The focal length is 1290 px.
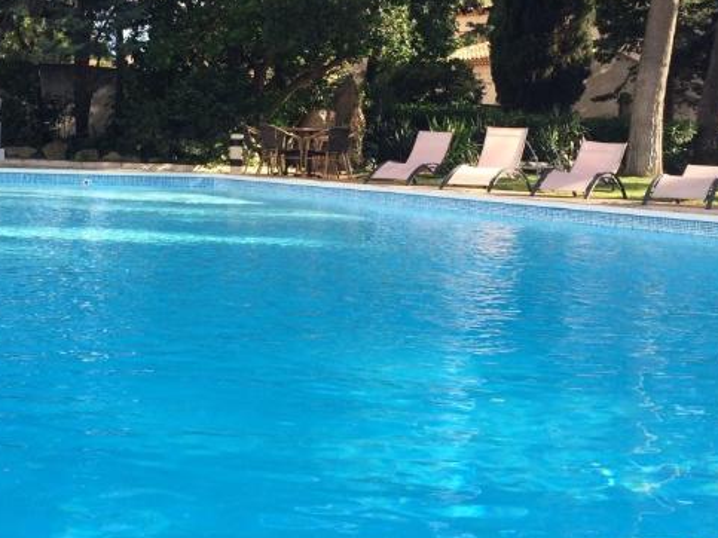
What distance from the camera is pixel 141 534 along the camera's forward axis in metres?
4.03

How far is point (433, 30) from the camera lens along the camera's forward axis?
21.8 meters

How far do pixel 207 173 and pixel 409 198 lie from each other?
4.72 meters

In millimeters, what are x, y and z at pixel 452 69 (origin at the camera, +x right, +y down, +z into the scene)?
(1773, -3800, 24512)

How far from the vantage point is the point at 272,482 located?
15.1 ft

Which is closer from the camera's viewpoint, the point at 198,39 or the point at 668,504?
the point at 668,504

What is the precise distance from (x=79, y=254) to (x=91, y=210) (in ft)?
14.6

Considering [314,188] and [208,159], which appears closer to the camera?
[314,188]

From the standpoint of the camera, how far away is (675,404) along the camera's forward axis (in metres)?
5.96

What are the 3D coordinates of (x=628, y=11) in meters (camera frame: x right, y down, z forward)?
(5.82, -5.60, 28.12)

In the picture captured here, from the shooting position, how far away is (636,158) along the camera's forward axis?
62.8 ft

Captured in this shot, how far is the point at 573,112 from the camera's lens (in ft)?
77.0

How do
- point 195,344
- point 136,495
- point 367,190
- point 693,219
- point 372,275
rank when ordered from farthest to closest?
point 367,190
point 693,219
point 372,275
point 195,344
point 136,495

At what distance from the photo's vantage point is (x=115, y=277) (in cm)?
919

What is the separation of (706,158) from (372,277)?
1447cm

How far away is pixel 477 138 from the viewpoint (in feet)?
73.0

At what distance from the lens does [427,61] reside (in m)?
23.1

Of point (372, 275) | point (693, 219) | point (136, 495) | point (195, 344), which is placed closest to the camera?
point (136, 495)

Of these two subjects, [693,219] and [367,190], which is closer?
[693,219]

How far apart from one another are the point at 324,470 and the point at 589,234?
30.5 feet

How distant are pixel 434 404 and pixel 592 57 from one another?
21119 mm

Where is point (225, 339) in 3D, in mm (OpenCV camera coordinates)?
(-735, 385, 7088)

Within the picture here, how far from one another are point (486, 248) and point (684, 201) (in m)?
4.65
